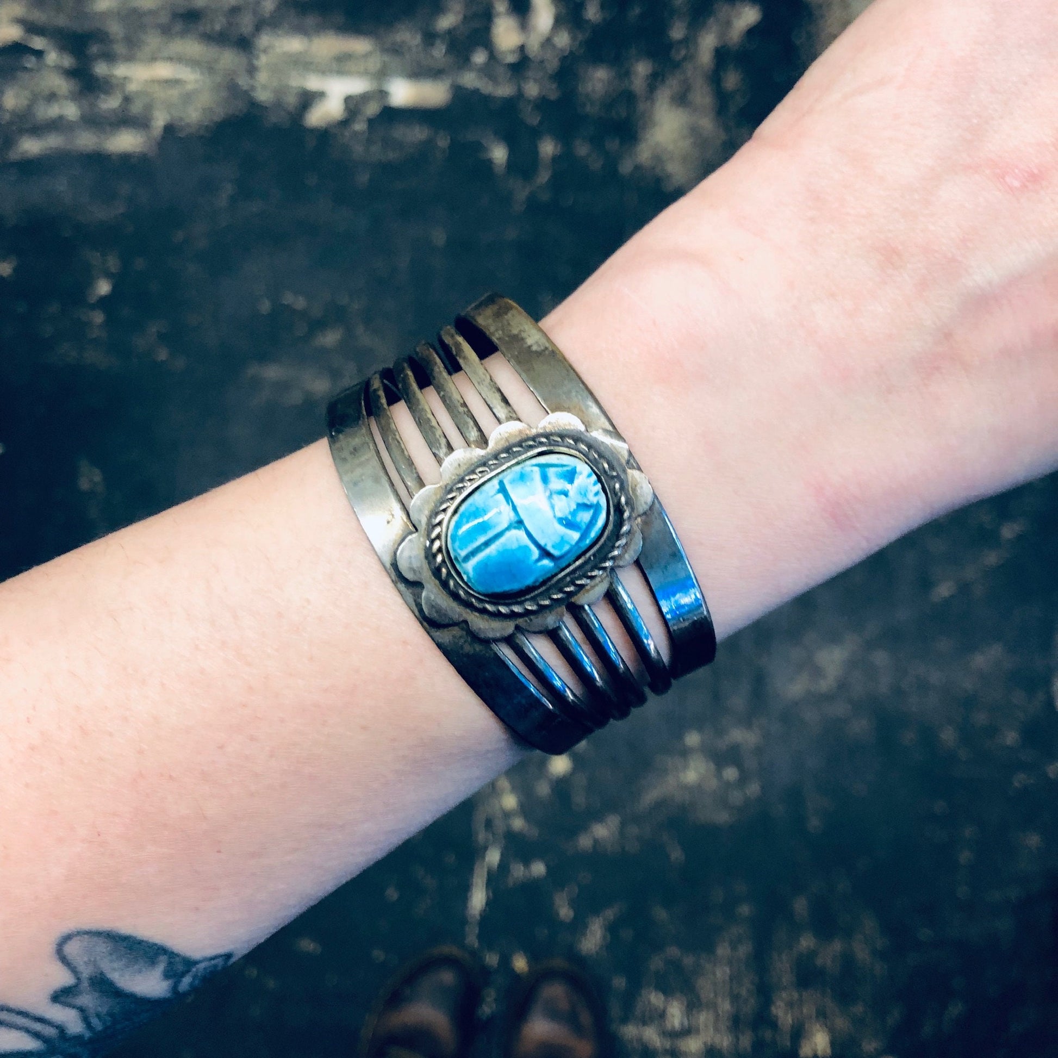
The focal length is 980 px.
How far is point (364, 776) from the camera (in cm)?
15.4
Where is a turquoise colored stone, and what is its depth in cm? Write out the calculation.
Position in the image: (526, 524)
Endpoints: (456, 568), (596, 477)
Span in pixels = sqrt((596 - 456)**2 + (568 - 477)**2) = 167 px
Real span ~ 2.4 cm
Distance from the camera = focal length * real span / span in pixels = 980 * 2.4 / 167 = 14.1 cm
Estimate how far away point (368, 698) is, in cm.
14.9
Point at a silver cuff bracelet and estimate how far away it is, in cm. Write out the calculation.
Position in the image: (521, 529)
Endpoints: (412, 354), (628, 710)
Span in pixels = sqrt((628 - 412)**2 + (710 - 354)**2) = 416 px
Real span ~ 6.1 cm
Distance from the camera = focal length * real span / span in pixels = 980 * 6.1 / 416 = 14.4 cm
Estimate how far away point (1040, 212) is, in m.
0.15
